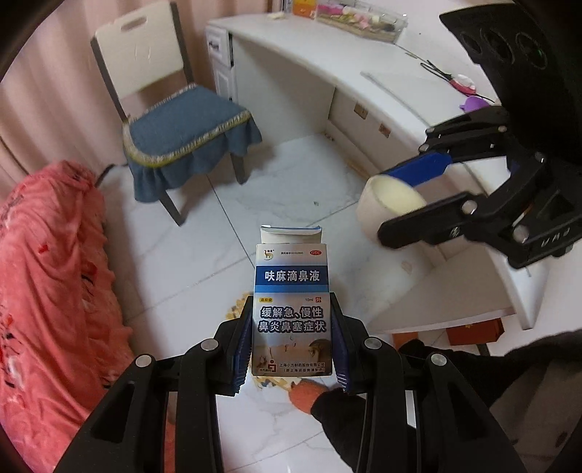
Prompt: Estimate the camera's range to the spot at <422, 262>. A rough figure will do. Spell it out.
Response: Nine hundred forty-one millimetres

Prompt: From this vantage point, how far off is the spot at <240, 359>? A rough figure will do. Spell it out.
Response: Seventy-five millimetres

Prompt: Is the spot at <330, 190> or the spot at <308, 340> the nearer one?
Response: The spot at <308, 340>

Prompt: Which has more distance from the camera: the spot at <160, 280> or the spot at <308, 402>?
Response: The spot at <160, 280>

Prompt: What's the as-the-crow-flies distance from the spot at <422, 262> to the spot at <462, 267>? A rough figure will do. Spell it out.
Response: Three hundred eighty-five millimetres

Prompt: What distance separates the spot at <462, 267> from the camera? A rough figure will do. Spell it out.
Response: Five hundred sixty-four millimetres

